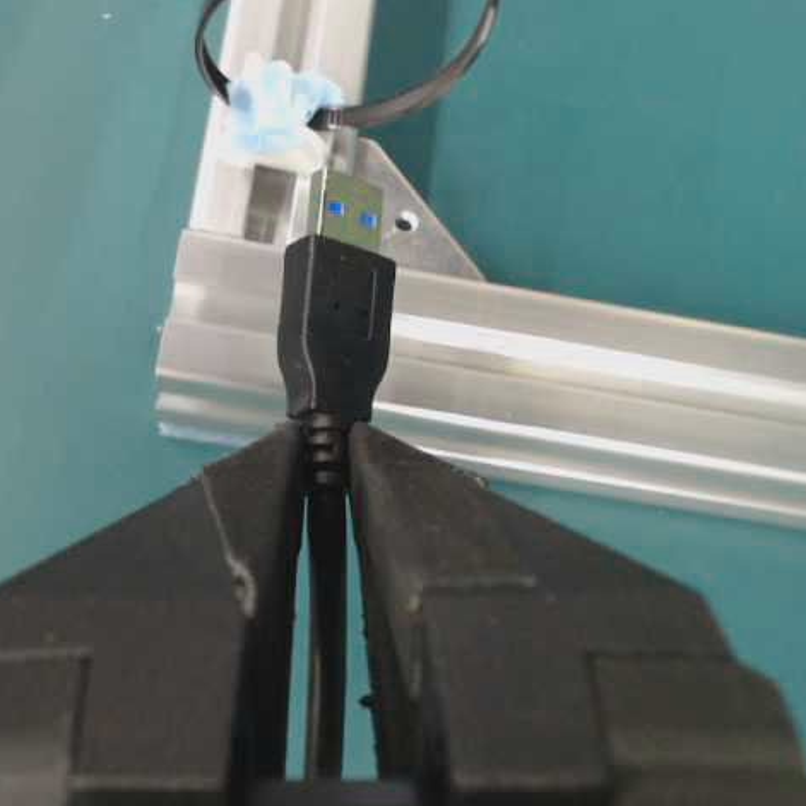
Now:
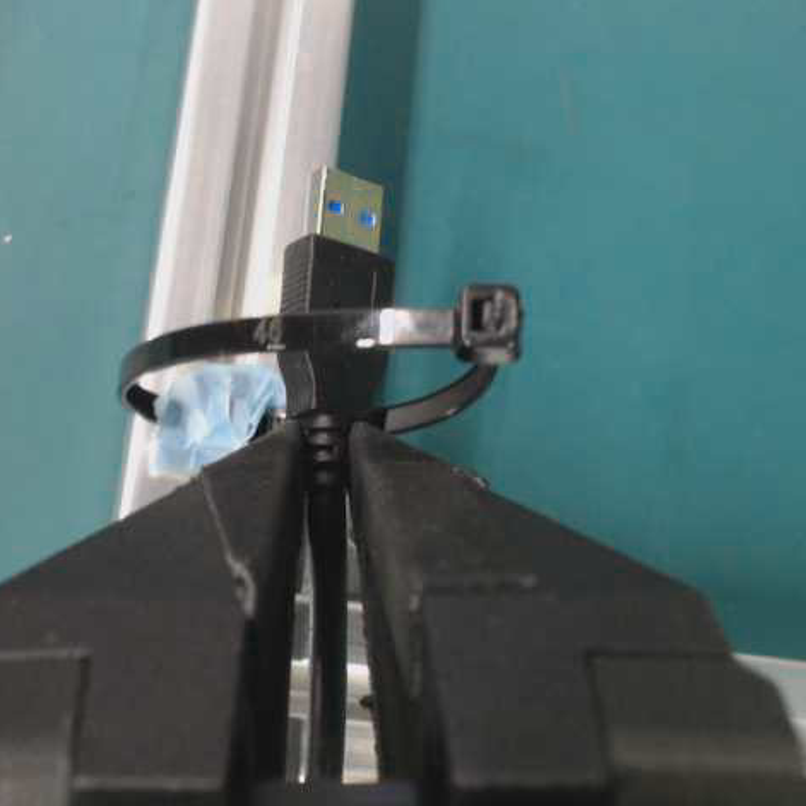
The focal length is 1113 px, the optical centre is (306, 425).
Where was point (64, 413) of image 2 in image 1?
[153, 151]
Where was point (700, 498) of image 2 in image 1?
[721, 246]
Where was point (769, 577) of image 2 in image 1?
[786, 315]
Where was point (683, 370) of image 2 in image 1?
[705, 140]
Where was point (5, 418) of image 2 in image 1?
[104, 154]
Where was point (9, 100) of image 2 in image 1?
out of view
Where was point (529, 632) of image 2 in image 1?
on the gripper
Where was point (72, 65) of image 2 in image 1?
out of view
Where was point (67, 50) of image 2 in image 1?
out of view
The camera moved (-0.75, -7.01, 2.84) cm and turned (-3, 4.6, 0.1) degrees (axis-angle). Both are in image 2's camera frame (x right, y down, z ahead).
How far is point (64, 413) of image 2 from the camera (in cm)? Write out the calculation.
Same point in image 1: (153, 151)
Lens distortion: small
Without the rotation = (153, 151) rotated by (3, -4.6, -0.1) degrees = (57, 84)
Disparity in y = 84 - 413 = -329 px
Pixels from centre = 84 - 425 = -341 px
Depth = (focal length * move down - pixels from centre * move ahead) / disparity = (1113 * (-7.01) - (-341) * 2.84) / (-329) = (-7802.13 - (-968.44)) / (-329) = -6833.69 / (-329) = 20.8 cm
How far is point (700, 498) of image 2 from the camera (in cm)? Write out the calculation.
Same point in image 1: (721, 246)
Lens distortion: small
Without the rotation = (721, 246) rotated by (3, -4.6, -0.1) degrees = (625, 190)
Disparity in y = 190 - 498 = -308 px
Pixels from centre = 190 - 425 = -235 px
Depth = (focal length * move down - pixels from centre * move ahead) / disparity = (1113 * (-7.01) - (-235) * 2.84) / (-308) = (-7802.13 - (-667.4)) / (-308) = -7134.73 / (-308) = 23.2 cm
